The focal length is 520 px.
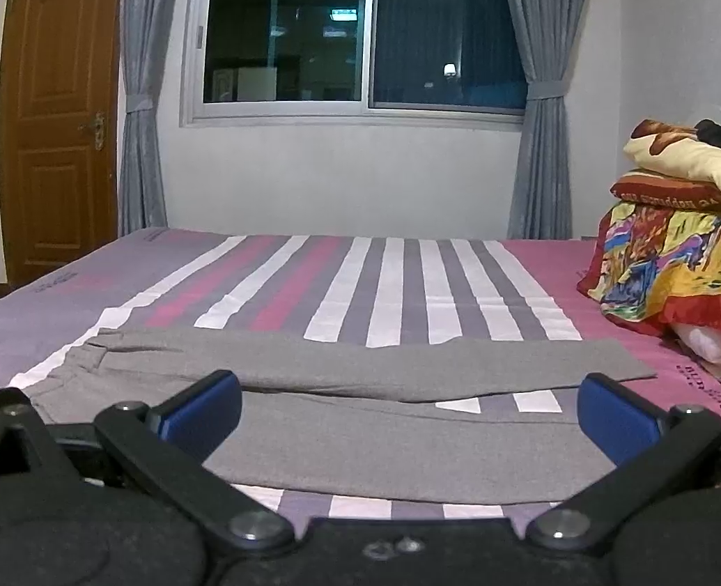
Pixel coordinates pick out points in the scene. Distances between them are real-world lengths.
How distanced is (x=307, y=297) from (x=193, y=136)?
1.579 metres

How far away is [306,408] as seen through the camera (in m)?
0.615

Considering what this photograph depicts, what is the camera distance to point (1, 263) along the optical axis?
2.424 m

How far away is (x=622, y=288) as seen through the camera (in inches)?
36.56

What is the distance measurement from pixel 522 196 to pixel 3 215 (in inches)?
107.03

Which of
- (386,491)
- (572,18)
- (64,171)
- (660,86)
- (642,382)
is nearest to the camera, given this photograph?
(386,491)

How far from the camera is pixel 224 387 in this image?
0.417ft

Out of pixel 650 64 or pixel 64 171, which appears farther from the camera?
pixel 64 171

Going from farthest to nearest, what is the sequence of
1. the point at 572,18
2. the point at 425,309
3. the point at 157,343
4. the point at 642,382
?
1. the point at 572,18
2. the point at 425,309
3. the point at 157,343
4. the point at 642,382

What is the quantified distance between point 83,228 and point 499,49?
222.7 centimetres

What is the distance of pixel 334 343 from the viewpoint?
2.685 ft

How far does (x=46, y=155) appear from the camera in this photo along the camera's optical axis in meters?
2.262

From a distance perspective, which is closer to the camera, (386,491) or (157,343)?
(386,491)

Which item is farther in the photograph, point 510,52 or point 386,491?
point 510,52

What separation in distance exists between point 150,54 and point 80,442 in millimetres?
2396

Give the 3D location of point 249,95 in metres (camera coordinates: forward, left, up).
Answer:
(2.279, 0.540, 0.918)

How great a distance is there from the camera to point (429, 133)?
225.4cm

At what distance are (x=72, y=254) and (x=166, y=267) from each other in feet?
5.037

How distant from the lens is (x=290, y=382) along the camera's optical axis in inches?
26.03

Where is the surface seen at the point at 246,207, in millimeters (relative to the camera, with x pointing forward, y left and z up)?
(2341, 530, 389)

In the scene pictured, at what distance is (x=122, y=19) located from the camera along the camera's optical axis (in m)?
1.947

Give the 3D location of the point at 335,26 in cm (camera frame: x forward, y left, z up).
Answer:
(219.1, 14.0, 123.1)

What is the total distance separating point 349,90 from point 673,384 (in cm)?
200.3
